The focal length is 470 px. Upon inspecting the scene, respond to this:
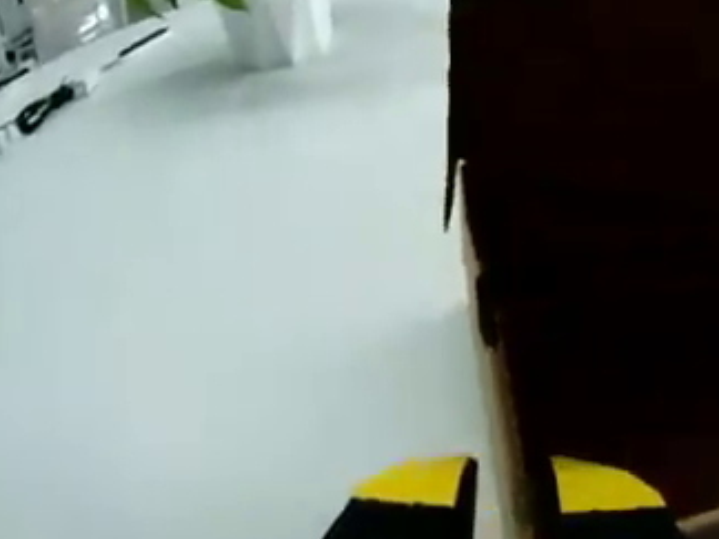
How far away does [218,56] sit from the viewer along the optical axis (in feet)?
2.063

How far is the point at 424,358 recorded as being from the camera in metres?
0.238

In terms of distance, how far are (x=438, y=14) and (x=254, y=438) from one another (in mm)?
607

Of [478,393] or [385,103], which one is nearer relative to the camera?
[478,393]

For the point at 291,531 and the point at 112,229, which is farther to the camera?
the point at 112,229

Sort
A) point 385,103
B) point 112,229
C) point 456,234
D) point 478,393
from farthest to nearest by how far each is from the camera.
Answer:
1. point 385,103
2. point 112,229
3. point 456,234
4. point 478,393

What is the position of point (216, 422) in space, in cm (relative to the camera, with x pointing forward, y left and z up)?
(23.9, 8.2, -8.1)

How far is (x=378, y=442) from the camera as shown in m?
0.214

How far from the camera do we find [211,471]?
21.9 cm

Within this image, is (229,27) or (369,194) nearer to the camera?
(369,194)

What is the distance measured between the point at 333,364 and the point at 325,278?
0.062m

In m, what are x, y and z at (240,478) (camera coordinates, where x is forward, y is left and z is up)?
(0.215, 0.066, -0.102)

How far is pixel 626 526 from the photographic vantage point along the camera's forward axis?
0.217ft

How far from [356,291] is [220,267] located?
0.104 meters

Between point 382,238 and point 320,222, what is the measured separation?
49 mm

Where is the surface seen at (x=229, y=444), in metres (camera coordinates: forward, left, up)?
(0.228, 0.073, -0.089)

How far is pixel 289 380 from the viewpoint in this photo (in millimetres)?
247

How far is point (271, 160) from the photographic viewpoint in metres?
0.395

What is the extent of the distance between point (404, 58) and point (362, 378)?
0.394m

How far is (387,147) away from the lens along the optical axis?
14.72 inches

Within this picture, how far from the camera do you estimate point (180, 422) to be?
0.795ft

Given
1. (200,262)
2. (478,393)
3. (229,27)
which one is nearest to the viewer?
(478,393)

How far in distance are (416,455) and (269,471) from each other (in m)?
0.073
